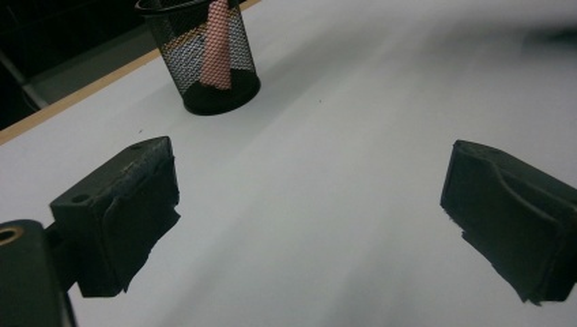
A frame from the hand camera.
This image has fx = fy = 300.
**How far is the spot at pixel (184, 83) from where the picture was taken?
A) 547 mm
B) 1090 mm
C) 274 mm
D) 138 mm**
C) 274 mm

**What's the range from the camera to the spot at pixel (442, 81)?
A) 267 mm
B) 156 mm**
A) 267 mm

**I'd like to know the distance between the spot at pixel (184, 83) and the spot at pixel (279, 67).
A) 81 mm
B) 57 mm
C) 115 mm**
C) 115 mm

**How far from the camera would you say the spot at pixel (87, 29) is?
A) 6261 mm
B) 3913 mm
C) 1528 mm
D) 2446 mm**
C) 1528 mm

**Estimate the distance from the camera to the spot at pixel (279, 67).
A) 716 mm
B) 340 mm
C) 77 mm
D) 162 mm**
B) 340 mm

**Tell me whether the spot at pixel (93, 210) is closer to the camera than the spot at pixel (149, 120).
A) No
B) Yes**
B) Yes

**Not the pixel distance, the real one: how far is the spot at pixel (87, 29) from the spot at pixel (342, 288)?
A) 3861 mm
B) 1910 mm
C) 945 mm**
B) 1910 mm

